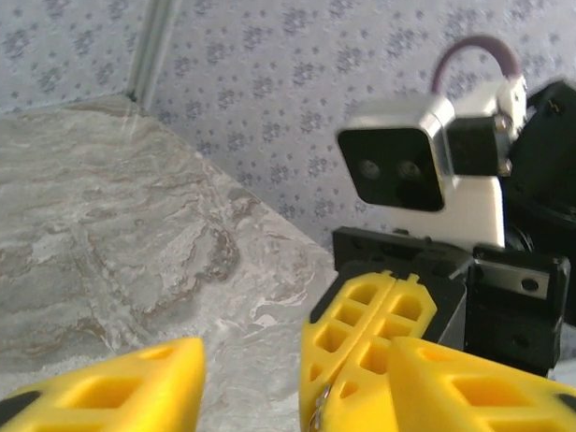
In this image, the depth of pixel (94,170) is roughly 22.4 inches.
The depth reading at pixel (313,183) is 29.2 inches.
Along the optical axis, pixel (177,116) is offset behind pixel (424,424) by 29.2 inches.
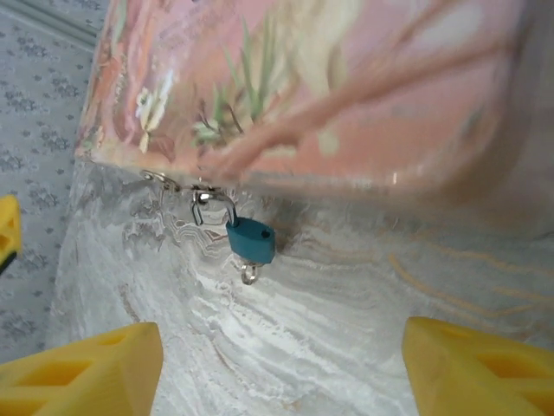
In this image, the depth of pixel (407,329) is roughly 3.6 inches.
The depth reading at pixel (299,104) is 2.7 inches.
